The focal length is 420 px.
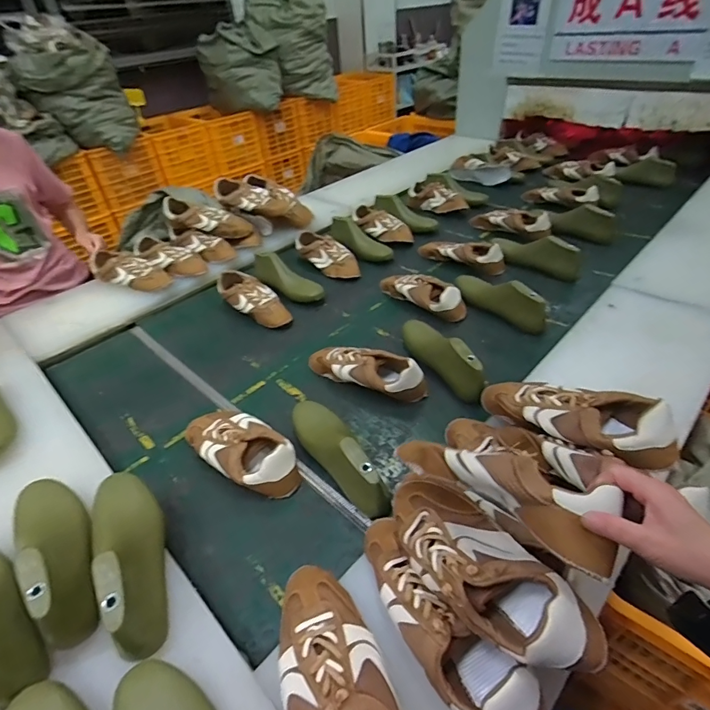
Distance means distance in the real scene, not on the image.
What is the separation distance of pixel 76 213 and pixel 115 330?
1.887ft

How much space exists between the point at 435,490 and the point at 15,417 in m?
0.771

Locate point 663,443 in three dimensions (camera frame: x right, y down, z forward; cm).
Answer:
(35.5, 10.1, 48.9)

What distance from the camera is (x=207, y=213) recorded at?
1216 millimetres

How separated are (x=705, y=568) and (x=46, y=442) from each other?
90.0 cm

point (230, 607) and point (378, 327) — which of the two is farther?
point (378, 327)

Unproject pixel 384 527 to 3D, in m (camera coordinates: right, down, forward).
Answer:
(0.037, 0.218, 0.536)

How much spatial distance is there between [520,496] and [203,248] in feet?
3.659

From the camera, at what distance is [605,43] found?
5.200 feet

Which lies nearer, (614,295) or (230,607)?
(230,607)

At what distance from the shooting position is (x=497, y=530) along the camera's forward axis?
1.560ft

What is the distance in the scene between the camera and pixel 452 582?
0.403 meters

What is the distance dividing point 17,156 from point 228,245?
0.664 metres

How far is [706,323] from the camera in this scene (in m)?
0.840

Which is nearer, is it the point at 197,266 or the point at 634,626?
the point at 634,626

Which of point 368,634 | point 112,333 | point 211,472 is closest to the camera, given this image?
point 368,634

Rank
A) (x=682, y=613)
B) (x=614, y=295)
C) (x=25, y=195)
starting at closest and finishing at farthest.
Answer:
1. (x=682, y=613)
2. (x=614, y=295)
3. (x=25, y=195)

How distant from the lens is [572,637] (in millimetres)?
353

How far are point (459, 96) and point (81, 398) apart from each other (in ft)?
7.000

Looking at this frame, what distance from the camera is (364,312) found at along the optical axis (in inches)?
41.61

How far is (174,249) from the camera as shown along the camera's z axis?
1189mm

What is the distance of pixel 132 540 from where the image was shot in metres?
0.537

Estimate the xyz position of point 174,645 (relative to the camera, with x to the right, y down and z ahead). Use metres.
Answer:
(-0.200, 0.322, 0.472)
